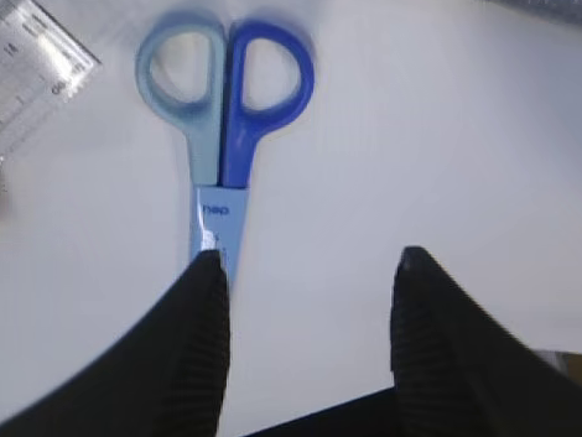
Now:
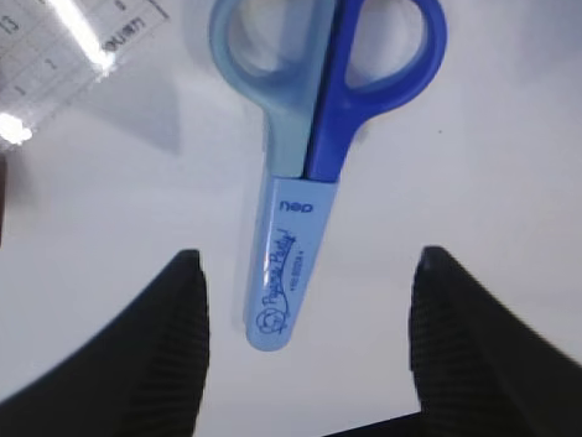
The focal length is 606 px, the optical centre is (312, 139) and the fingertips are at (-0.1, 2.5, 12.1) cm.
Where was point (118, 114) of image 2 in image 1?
[73, 140]
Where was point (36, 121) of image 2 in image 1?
[11, 145]
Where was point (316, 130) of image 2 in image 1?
[224, 147]
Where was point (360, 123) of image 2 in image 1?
[258, 139]
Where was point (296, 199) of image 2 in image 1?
[215, 204]
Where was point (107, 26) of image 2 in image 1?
[58, 71]
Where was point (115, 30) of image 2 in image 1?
[64, 73]
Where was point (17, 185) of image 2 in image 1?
[1, 199]
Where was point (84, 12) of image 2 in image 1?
[41, 62]
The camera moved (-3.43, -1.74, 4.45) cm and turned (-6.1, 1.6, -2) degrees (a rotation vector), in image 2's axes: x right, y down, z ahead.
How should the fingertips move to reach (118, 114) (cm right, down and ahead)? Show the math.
In image 1: (73, 140)
Lens distortion: small
Without the rotation = (73, 140) rotated by (6.1, -1.6, 2) degrees = (53, 66)
Parallax in x = 53 − 118 = -65 px
Pixels from centre = 53 − 312 = -259 px
Depth = (focal length × move right − pixels from centre × move ahead) / parallax = (606 × (-3.43) − (-259) × 4.45) / (-65) = (-2078.58 − (-1152.55)) / (-65) = -926.03 / (-65) = 14.2 cm
Right of the camera = (x − centre x) × depth / focal length = (118 − 312) × 14.2 / 606 = -4.5 cm
Down from the camera = (y − centre y) × depth / focal length = (114 − 139) × 14.2 / 606 = -0.6 cm
From the fingertips = (right, down, depth) − fingertips = (-4.5, -0.6, 14.2) − (-0.1, 2.5, 12.1) = (-4.4, -3.1, 2.1) cm
Between the fingers? no
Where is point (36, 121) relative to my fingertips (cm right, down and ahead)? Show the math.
In image 1: (11, 145)
Lens distortion: small
Without the rotation = (11, 145) rotated by (6.1, -1.6, 2) degrees = (-11, 69)
Parallax in y = 69 − 121 = -52 px
Pixels from centre = 69 − 139 = -70 px
Depth = (focal length × move down − pixels from centre × move ahead) / parallax = (606 × (-1.74) − (-70) × 4.45) / (-52) = (-1054.44 − (-311.5)) / (-52) = -742.94 / (-52) = 14.3 cm
Right of the camera = (x − centre x) × depth / focal length = (36 − 312) × 14.3 / 606 = -6.5 cm
Down from the camera = (y − centre y) × depth / focal length = (121 − 139) × 14.3 / 606 = -0.4 cm
From the fingertips = (right, down, depth) − fingertips = (-6.5, -0.4, 14.3) − (-0.1, 2.5, 12.1) = (-6.4, -2.9, 2.2) cm
Between the fingers? no
